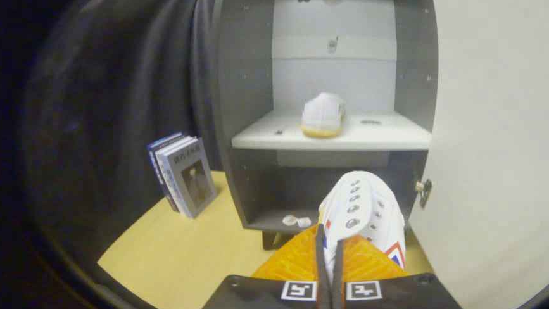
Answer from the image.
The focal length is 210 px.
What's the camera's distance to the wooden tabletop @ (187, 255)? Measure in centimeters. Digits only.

47.2

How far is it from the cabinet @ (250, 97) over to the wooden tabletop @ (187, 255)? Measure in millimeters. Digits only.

496

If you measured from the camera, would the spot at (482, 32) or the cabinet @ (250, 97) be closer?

spot at (482, 32)

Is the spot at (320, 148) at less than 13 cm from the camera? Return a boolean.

false

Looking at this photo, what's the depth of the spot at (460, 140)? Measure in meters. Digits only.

0.181

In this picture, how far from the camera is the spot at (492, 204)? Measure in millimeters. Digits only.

116

